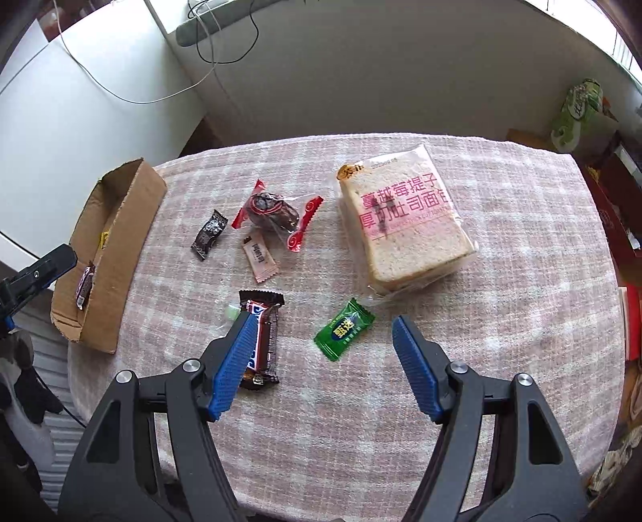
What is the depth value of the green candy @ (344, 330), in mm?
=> 180 millimeters
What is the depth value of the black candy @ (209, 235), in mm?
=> 237 millimeters
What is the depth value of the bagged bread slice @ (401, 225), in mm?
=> 171 millimeters
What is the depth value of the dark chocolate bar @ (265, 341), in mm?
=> 174 millimeters
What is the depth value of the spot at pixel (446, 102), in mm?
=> 516 millimeters
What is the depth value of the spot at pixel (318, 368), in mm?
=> 173 millimeters
